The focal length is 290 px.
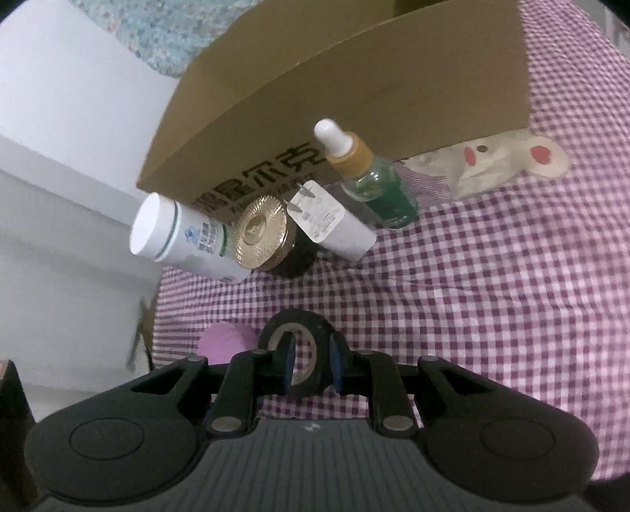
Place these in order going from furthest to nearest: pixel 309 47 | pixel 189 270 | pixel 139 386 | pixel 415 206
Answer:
pixel 309 47
pixel 189 270
pixel 415 206
pixel 139 386

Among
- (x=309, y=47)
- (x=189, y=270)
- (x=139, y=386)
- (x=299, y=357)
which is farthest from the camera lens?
(x=309, y=47)

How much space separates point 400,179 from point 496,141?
8.7cm

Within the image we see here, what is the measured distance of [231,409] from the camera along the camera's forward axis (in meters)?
0.061

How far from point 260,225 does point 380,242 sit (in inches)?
3.38

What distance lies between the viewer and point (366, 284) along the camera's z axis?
0.631 feet

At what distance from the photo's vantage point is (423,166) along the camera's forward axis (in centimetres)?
19.1

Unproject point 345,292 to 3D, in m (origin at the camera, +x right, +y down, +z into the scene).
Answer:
(0.023, 0.017, 0.202)

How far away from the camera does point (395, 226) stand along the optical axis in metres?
0.185

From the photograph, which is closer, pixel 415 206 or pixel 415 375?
pixel 415 375

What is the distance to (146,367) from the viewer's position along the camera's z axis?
1.110 meters

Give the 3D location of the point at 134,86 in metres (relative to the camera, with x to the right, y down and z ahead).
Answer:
(-0.615, -0.630, 0.735)

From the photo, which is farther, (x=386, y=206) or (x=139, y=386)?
(x=386, y=206)

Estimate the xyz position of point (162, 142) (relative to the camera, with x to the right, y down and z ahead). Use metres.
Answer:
(-0.149, -0.125, 0.246)

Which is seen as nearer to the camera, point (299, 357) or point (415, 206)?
point (415, 206)

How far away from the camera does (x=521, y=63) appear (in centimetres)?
10.0

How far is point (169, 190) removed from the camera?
0.232 m

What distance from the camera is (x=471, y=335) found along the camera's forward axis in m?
0.146

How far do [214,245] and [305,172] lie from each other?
0.093 m

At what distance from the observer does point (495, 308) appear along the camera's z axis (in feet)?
0.463

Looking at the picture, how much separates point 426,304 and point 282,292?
0.382 feet

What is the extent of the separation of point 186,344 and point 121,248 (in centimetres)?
97.5

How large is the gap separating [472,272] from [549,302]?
52mm
